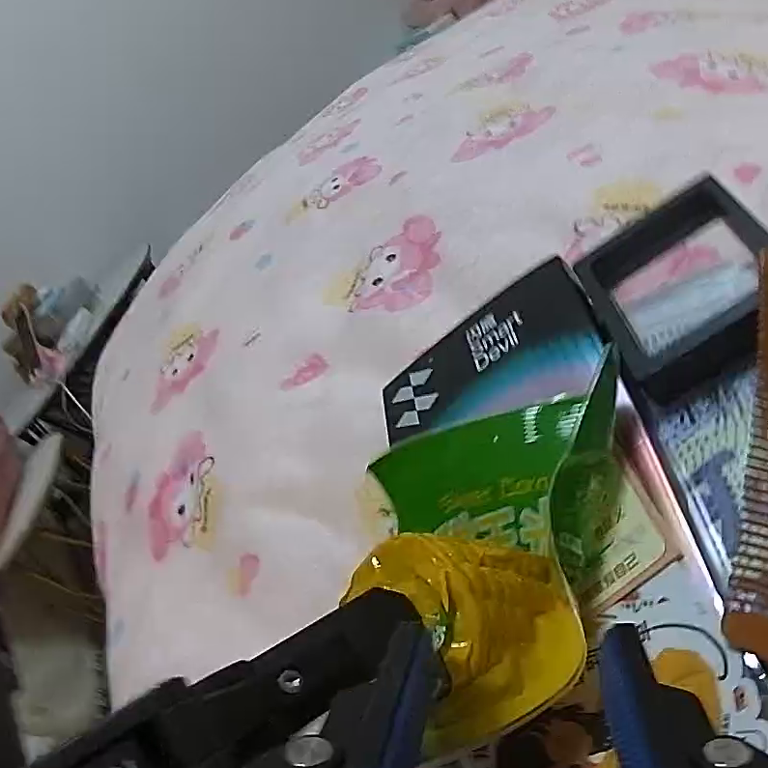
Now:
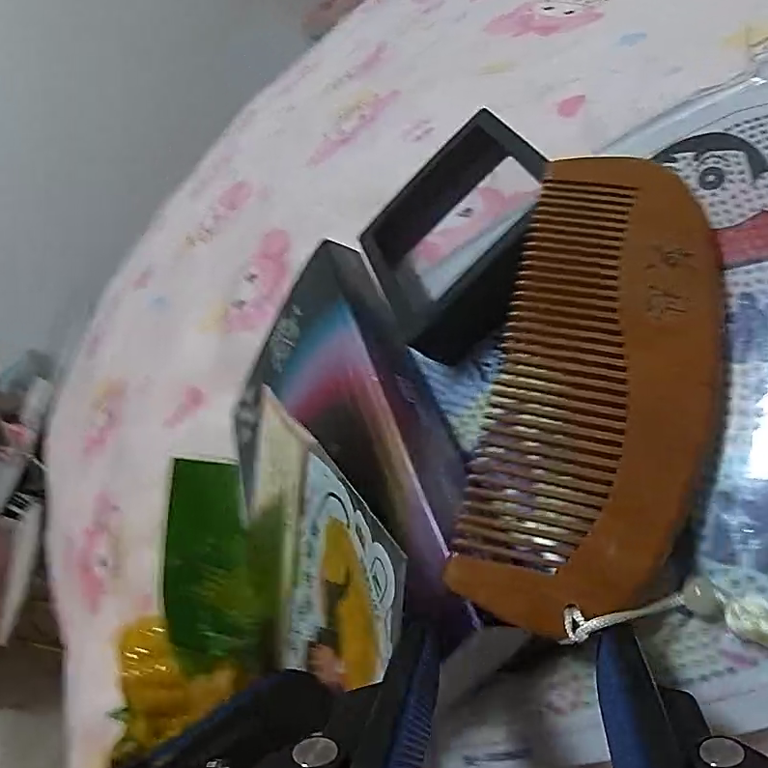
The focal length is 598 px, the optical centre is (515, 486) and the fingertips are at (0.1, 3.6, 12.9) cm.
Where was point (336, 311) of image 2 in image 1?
[582, 335]
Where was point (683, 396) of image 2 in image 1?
out of view
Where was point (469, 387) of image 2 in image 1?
[678, 428]
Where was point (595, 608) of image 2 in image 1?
out of view
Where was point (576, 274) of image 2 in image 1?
out of view
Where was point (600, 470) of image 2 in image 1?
out of view
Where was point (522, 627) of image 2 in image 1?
out of view
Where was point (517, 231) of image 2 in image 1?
[746, 308]
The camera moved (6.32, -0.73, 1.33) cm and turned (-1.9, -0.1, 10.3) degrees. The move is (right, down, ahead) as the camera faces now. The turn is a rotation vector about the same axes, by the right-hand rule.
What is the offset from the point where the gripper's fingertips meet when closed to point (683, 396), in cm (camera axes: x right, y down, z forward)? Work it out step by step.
Match in image 1: out of view, so can't triangulate
Estimated depth ≈ 12.6 cm
Right of the camera ≈ 3.7 cm
Down from the camera ≈ -2.0 cm
From the fingertips = (right, down, depth) - fingertips = (3.7, -2.0, 12.6) - (0.1, 3.6, 12.9) = (3.6, -5.6, -0.3) cm
Is that point where the fingertips would close? no
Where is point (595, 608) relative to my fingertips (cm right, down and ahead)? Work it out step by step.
Match in image 1: out of view, so can't triangulate
Estimated depth ≈ 11.9 cm
Right of the camera = (x - centre x) · depth / focal length = (595 - 515) · 11.9 / 598 = 1.6 cm
Down from the camera = (y - centre y) · depth / focal length = (608 - 486) · 11.9 / 598 = 2.4 cm
From the fingertips = (right, down, depth) - fingertips = (1.6, 2.4, 11.9) - (0.1, 3.6, 12.9) = (1.5, -1.2, -1.0) cm
Is that point where the fingertips would close? maybe
